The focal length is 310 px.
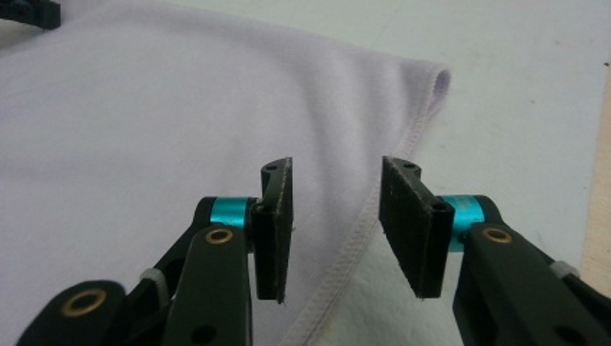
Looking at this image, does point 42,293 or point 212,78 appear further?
point 212,78

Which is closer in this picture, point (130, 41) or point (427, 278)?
point (427, 278)

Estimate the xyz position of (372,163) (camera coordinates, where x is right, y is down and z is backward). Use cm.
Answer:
(3.2, -0.4, -15.1)

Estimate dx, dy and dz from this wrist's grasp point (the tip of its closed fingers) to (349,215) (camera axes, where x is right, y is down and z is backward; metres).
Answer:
(0.011, 0.012, -0.024)

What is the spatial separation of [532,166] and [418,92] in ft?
0.215

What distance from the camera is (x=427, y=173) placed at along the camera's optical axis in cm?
14.3

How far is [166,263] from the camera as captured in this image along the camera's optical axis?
6.8cm

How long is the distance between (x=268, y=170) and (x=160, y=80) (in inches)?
6.64

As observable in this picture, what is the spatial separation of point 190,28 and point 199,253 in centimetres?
24.5

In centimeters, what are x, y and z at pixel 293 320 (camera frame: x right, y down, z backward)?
(-0.4, 5.5, -11.6)

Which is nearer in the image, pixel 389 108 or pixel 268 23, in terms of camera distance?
pixel 389 108

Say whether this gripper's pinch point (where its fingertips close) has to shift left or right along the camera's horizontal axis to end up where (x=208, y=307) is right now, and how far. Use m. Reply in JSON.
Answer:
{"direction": "left", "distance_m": 0.025}

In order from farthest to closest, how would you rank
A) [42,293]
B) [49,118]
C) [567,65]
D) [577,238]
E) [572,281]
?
[49,118] → [567,65] → [42,293] → [577,238] → [572,281]

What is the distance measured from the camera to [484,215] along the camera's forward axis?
73 mm

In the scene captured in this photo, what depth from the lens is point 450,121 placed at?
6.24 inches

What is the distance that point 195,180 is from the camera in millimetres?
161

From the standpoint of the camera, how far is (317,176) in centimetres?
15.1

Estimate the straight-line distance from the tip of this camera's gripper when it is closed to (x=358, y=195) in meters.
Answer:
0.034

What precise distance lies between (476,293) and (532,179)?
0.096m

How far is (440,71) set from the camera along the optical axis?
0.177 meters

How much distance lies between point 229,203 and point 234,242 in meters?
0.017

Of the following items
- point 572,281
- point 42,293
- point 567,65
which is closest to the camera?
point 572,281

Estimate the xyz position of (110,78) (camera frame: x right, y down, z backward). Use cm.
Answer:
(-14.4, -7.0, -23.0)

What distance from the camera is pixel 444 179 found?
14.0cm

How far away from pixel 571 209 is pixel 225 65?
0.206 metres

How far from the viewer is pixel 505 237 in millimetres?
66

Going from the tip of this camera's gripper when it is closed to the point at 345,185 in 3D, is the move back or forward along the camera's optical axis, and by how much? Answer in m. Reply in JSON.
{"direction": "forward", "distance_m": 0.034}
